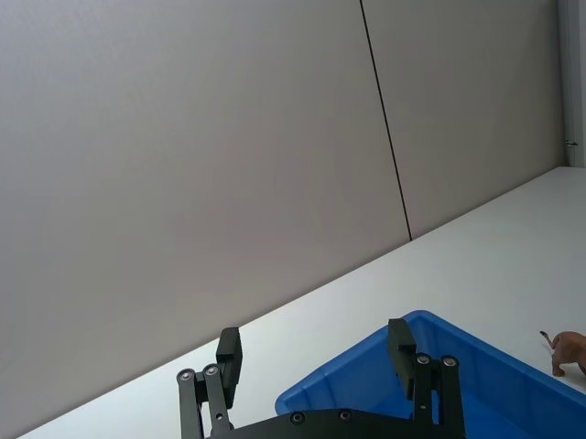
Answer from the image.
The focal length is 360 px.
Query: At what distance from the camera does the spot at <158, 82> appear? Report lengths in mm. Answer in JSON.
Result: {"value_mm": 475}
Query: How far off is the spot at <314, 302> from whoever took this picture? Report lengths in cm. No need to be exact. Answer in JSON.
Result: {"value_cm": 58}
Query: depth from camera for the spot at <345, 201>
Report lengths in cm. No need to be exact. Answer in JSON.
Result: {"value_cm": 61}
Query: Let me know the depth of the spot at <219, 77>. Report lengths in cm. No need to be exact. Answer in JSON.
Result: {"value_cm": 50}
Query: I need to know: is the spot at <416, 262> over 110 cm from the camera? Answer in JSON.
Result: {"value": false}
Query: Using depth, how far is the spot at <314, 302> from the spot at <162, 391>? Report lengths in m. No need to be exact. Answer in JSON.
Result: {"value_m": 0.25}
